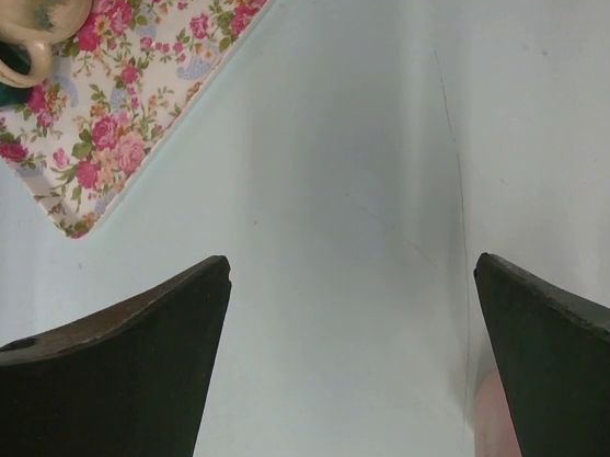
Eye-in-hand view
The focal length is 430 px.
(1) Hit the handle @ column 39, row 52 sideways toward the nearest side edge of the frame. Which way is that, left or right?
Solution: left
(2) Assuming grippers parked at each side edge of the image and the closer one picks things up, will the left gripper pick up the handle @ column 39, row 52?
Solution: yes
